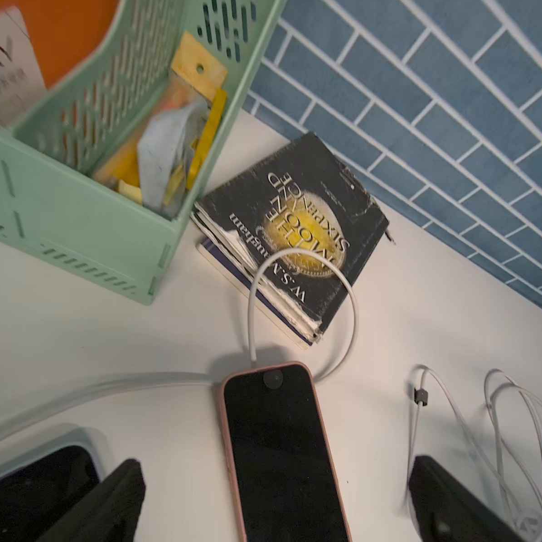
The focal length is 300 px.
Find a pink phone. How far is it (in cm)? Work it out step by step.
Location: (279, 461)
Endpoints: (228, 469), (328, 450)
Size in the image = √((328 - 228)² + (469 - 450)²) = 102 px
Real size ≈ 7.0 cm
Distance from the camera = focal length · real size / size in the image = 300 · 7.0 / 102 = 20.6 cm
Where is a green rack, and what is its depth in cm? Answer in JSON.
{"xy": [1, 180], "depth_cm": 15.2}
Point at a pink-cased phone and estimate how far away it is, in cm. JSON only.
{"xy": [225, 423], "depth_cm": 20.9}
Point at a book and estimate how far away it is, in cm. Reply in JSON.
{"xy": [297, 200], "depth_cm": 31.3}
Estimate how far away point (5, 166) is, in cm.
14.4
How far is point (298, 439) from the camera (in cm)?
21.3
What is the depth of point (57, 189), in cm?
15.0
